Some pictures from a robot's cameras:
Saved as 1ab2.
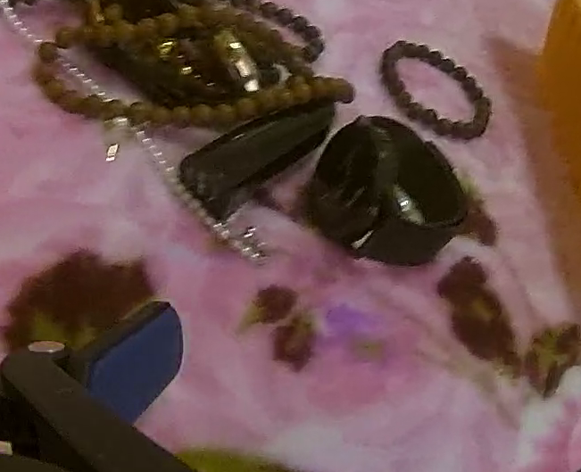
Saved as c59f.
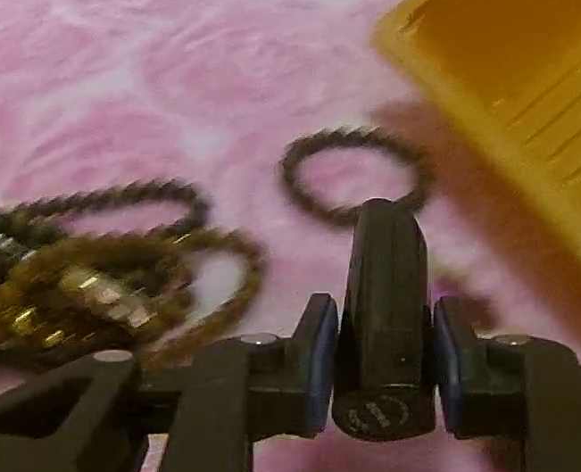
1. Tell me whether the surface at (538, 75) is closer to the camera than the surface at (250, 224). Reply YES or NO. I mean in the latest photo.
NO
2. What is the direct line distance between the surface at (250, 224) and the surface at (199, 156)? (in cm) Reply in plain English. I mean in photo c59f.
Somewhere around 5.1 centimetres.
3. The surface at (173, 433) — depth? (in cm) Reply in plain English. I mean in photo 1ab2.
Close to 16.6 centimetres.
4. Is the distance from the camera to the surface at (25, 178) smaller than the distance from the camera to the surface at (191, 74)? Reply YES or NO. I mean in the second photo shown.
YES
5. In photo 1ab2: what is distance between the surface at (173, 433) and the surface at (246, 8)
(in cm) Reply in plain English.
Somewhere around 20.0 centimetres.
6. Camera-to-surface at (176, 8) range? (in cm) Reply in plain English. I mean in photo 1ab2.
It's 23.8 centimetres away.
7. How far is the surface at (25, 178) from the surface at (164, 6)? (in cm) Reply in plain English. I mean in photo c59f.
Best guess: 17.9 centimetres.
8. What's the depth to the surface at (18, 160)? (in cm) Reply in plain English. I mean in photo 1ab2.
It's 19.5 centimetres away.
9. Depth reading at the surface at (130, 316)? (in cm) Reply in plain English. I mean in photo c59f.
Estimated at 19.1 centimetres.
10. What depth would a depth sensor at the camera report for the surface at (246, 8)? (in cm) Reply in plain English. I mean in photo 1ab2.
Looks like 29.2 centimetres.
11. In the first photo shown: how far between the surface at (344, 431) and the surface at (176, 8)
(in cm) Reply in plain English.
Best guess: 16.1 centimetres.
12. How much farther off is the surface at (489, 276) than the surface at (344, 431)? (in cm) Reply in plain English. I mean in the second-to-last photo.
6.2 centimetres behind.
